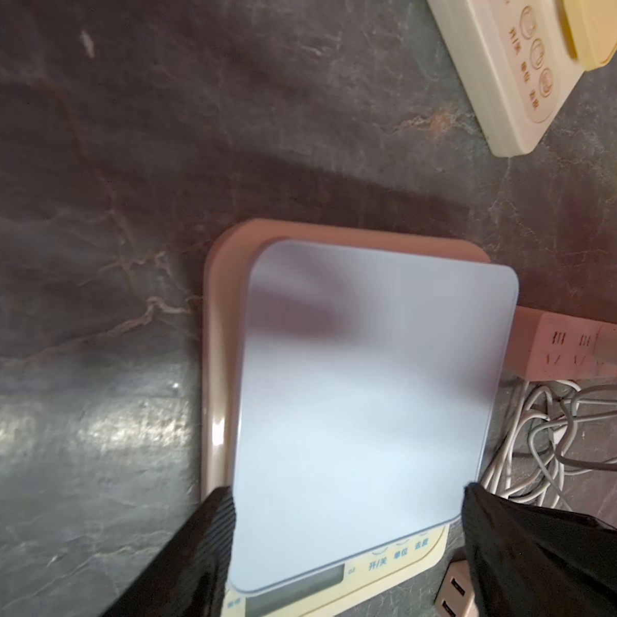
Is the pink power strip at pixel (551, 339) inside 40 centimeters of the manipulator's finger tips? Return a boolean.
True
